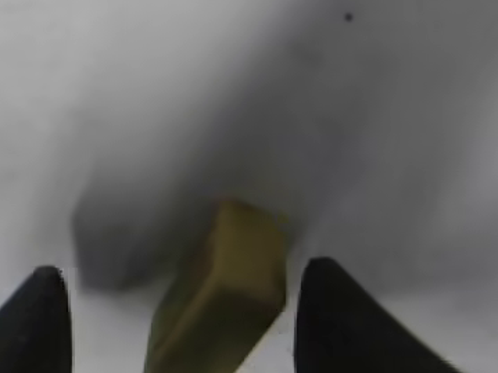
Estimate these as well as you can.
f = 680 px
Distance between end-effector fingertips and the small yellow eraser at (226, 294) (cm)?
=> Approximately 1.7 cm
